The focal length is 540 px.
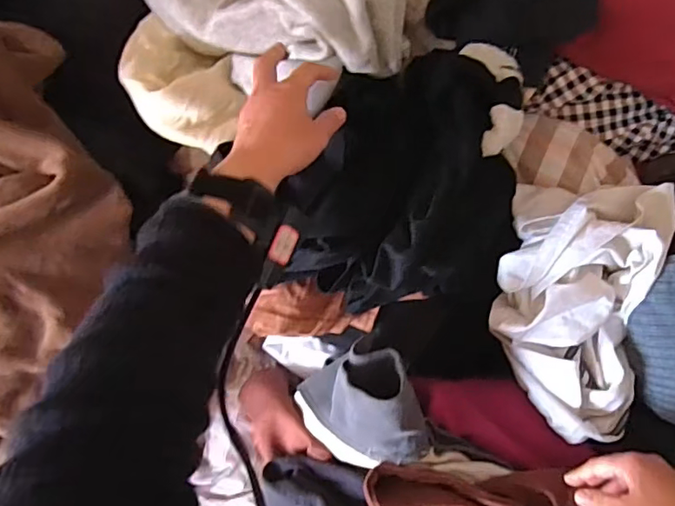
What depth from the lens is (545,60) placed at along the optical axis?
0.663 metres

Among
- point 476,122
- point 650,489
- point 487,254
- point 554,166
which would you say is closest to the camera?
point 650,489

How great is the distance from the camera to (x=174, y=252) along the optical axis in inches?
14.01

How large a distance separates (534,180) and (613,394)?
29.3 centimetres

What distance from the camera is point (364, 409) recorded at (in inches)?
21.31

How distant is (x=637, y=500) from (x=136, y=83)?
2.095ft

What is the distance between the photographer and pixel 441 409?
0.597 metres

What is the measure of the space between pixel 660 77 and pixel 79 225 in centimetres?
74.4

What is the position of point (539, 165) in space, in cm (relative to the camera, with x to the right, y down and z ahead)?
(27.8, -11.9, 69.8)

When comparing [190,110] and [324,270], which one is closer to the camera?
[324,270]

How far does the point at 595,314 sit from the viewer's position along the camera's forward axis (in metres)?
0.579

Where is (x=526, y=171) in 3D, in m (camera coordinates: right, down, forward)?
(0.262, -0.112, 0.707)

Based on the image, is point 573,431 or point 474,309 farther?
point 474,309

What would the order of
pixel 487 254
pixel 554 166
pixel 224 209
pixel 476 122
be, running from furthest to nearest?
pixel 554 166
pixel 487 254
pixel 476 122
pixel 224 209

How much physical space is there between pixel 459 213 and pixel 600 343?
23.1 centimetres

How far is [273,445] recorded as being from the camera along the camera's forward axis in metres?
0.673

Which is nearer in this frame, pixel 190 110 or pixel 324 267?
pixel 324 267

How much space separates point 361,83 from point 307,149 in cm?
20.9

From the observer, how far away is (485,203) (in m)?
0.602

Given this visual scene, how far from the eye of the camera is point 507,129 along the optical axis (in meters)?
0.580

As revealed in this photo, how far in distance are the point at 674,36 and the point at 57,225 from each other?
775mm

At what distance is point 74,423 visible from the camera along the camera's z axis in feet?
0.974

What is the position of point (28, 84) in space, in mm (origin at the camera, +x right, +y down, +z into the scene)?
(-352, -199, 698)
